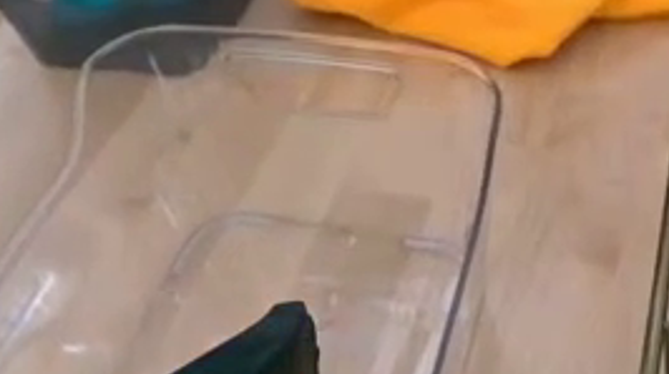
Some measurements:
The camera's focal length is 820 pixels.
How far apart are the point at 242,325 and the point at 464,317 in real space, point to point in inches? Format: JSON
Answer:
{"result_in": 3.9}
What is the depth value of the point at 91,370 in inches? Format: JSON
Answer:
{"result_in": 14.7}
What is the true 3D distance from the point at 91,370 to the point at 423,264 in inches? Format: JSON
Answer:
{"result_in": 6.1}
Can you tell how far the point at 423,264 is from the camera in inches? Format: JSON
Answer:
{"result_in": 14.9}
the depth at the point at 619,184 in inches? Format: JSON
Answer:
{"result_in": 15.2}
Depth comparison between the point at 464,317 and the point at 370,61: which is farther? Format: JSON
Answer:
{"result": "point at 370,61"}
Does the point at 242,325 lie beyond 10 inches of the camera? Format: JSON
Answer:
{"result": true}
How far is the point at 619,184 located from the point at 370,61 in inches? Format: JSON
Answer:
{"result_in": 6.6}
